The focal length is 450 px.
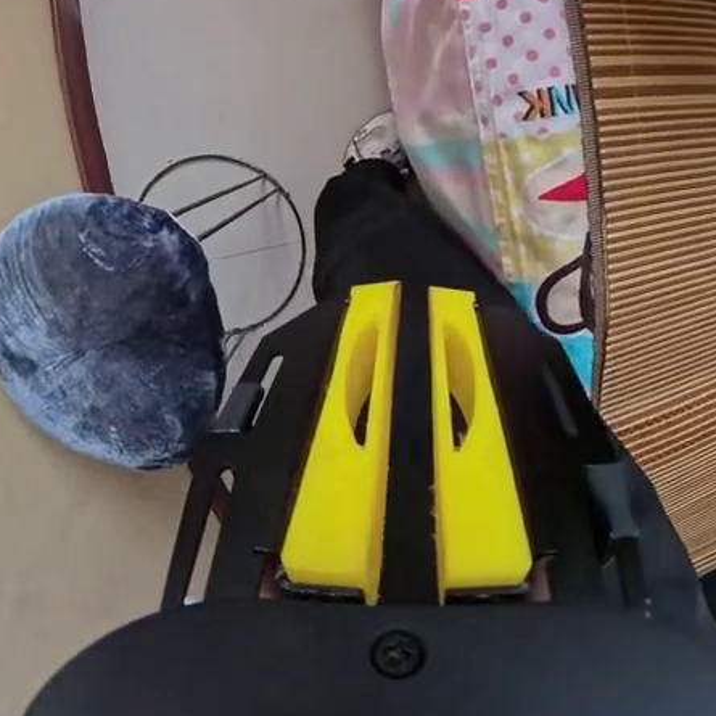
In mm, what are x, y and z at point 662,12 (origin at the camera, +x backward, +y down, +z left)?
(-251, -292, -254)

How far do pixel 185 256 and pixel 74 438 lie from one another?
0.343 metres

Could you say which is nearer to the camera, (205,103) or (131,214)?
(131,214)

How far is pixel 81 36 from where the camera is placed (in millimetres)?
796

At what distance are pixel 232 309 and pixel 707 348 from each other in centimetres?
100.3

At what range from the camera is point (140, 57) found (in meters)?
0.837

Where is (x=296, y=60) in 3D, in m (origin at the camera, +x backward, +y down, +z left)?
(-0.852, -0.645, 0.153)

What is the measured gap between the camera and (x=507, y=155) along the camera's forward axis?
1.083 ft

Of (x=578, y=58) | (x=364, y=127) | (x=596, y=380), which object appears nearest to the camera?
(x=578, y=58)

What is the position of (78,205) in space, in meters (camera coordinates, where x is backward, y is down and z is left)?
(-0.463, -0.169, 0.338)

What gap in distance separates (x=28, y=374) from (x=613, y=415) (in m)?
0.754

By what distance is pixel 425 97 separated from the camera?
45.3cm

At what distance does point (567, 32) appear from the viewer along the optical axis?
0.266 meters

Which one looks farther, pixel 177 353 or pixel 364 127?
pixel 364 127

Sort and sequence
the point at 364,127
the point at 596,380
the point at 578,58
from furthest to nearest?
the point at 364,127 > the point at 596,380 > the point at 578,58

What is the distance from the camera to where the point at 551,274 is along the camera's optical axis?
35.7cm

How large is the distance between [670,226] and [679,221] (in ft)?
0.042

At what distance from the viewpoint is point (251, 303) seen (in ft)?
3.626

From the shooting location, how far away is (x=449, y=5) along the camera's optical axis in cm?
30.9

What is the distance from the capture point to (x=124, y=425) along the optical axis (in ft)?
1.919

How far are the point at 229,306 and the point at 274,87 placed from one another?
53.2cm

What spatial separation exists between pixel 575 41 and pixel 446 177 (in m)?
0.219

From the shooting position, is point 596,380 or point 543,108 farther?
point 596,380
